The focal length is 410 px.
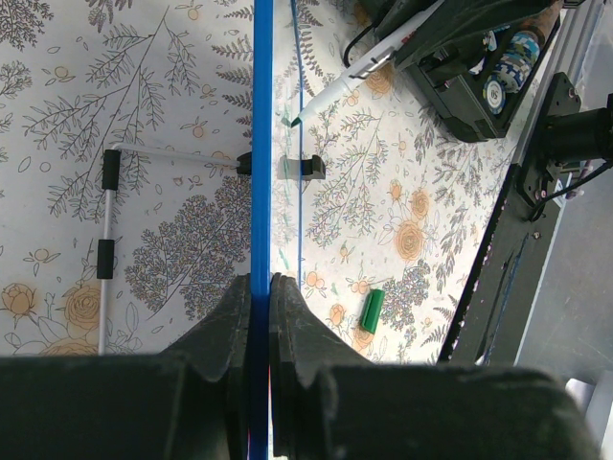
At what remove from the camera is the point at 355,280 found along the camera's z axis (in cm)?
39.4

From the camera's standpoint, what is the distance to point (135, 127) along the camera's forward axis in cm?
27.8

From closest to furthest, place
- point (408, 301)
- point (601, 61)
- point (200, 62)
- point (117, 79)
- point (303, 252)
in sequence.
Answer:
point (117, 79) → point (200, 62) → point (303, 252) → point (408, 301) → point (601, 61)

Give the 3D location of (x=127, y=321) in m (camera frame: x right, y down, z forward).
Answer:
(-0.124, 0.063, 0.274)

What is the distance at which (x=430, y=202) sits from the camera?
1.499ft

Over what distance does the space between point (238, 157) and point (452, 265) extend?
0.286m

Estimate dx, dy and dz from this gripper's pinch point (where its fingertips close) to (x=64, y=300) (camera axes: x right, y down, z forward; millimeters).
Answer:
(-141, 25, 103)

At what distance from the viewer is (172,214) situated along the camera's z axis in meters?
0.293

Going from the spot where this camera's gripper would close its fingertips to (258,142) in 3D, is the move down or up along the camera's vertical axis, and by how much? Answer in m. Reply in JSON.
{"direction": "up", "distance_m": 0.046}

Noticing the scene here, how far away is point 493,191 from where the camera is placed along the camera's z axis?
52.6 centimetres

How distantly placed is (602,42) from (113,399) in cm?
87.9

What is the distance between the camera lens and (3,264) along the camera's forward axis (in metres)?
0.232

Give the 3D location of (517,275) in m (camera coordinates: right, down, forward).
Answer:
(0.270, 0.059, 0.550)

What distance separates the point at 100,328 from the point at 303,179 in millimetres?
190

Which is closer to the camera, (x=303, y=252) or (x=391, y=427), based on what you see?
(x=391, y=427)

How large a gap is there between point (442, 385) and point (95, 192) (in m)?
0.277

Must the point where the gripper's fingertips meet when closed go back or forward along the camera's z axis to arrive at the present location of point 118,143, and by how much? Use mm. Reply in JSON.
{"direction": "forward", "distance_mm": 116}

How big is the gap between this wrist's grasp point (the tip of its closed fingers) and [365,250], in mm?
263

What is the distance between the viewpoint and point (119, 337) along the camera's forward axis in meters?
0.270

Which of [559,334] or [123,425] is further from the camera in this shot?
[559,334]

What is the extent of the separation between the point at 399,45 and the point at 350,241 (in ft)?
0.688

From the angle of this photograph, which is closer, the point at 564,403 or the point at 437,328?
the point at 564,403

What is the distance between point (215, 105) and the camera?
313 millimetres

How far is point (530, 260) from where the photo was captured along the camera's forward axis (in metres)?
0.566

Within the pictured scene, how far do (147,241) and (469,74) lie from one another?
13.24 inches

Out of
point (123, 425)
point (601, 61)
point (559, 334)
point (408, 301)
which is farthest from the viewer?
point (601, 61)

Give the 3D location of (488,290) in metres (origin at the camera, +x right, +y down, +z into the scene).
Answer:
(0.218, 0.074, 0.515)
